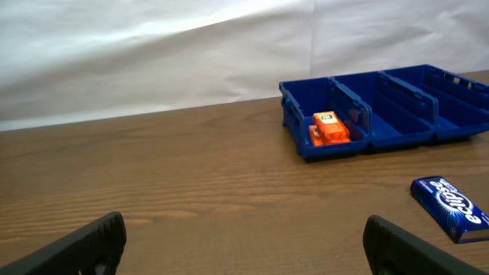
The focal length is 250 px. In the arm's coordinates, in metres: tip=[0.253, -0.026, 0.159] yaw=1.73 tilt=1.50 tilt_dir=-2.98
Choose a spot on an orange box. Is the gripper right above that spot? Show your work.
Orange box: pixel (333, 130)
Where the gripper would land: below the picture
Gap right in the picture ≈ 0.119 m
Gap up in the picture ≈ 0.278 m
Picture right, in the arm's axes = (cos(yaw), sin(yaw)) = (cos(1.73), sin(1.73)) = (-0.159, 0.987)
Picture up, in the arm's axes = (-sin(yaw), cos(yaw)) = (-0.987, -0.159)
Move = gap right * picture right + gap up * picture up = 0.119 * (-0.159, 0.987) + 0.278 * (-0.987, -0.159) = (-0.293, 0.073) m
Goal = tip + move = (0.253, -0.026) + (-0.293, 0.073) = (-0.040, 0.047) m
Length of the move = sqrt((-0.293)^2 + 0.073^2) = 0.302 m
Lined up (within 0.02 m)? 0.302 >= 0.02, so no
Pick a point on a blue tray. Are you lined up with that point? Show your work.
Blue tray: pixel (403, 107)
Where the gripper would land: below the picture
Gap right in the picture ≈ 0.247 m
Gap up in the picture ≈ 0.334 m
Picture right, in the arm's axes = (cos(yaw), sin(yaw)) = (cos(1.73), sin(1.73)) = (-0.159, 0.987)
Picture up, in the arm's axes = (-sin(yaw), cos(yaw)) = (-0.987, -0.159)
Move = gap right * picture right + gap up * picture up = 0.247 * (-0.159, 0.987) + 0.334 * (-0.987, -0.159) = (-0.369, 0.191) m
Goal = tip + move = (0.253, -0.026) + (-0.369, 0.191) = (-0.116, 0.165) m
Length of the move = sqrt((-0.369)^2 + 0.191^2) = 0.416 m
Lined up (within 0.02 m)? 0.416 >= 0.02, so no
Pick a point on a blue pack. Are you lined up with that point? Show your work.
Blue pack: pixel (455, 213)
Where the gripper would land: below the picture
Gap right in the picture ≈ 0.208 m
Gap up in the picture ≈ 0.131 m
Picture right, in the arm's axes = (cos(yaw), sin(yaw)) = (cos(1.73), sin(1.73)) = (-0.159, 0.987)
Picture up, in the arm's axes = (-sin(yaw), cos(yaw)) = (-0.987, -0.159)
Move = gap right * picture right + gap up * picture up = 0.208 * (-0.159, 0.987) + 0.131 * (-0.987, -0.159) = (-0.162, 0.184) m
Goal = tip + move = (0.253, -0.026) + (-0.162, 0.184) = (0.091, 0.158) m
Length of the move = sqrt((-0.162)^2 + 0.184^2) = 0.245 m
Lined up (within 0.02 m)? 0.245 >= 0.02, so no
